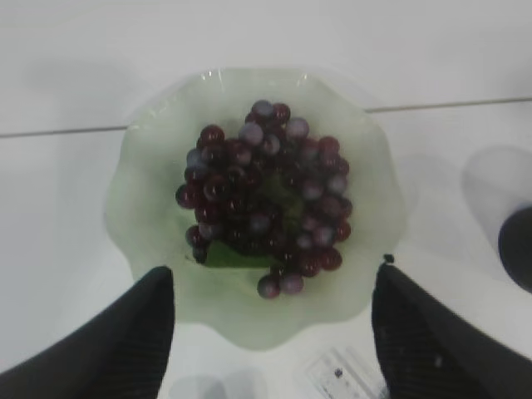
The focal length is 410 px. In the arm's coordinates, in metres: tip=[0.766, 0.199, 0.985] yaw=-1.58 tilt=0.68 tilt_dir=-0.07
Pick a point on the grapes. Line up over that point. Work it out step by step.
Grapes: pixel (266, 195)
Spot straight below the gripper: (257, 307)
Offset right in the picture ≈ 0.004 m
Offset up in the picture ≈ 0.082 m
Picture right, in the arm's axes = (cos(yaw), sin(yaw)) = (cos(-1.58), sin(-1.58)) = (-0.009, -1.000)
Picture up, in the arm's axes = (-sin(yaw), cos(yaw)) = (1.000, -0.009)
Move = offset right · picture right + offset up · picture up = 0.004 · (-0.009, -1.000) + 0.082 · (1.000, -0.009) = (0.082, -0.005) m
New position = tip + move = (0.766, 0.199) + (0.082, -0.005) = (0.848, 0.194) m
Distance to move = √(0.082² + (-0.005)²) = 0.082 m
Already lined up (within 0.02 m)? 0.082 ≥ 0.02, so no
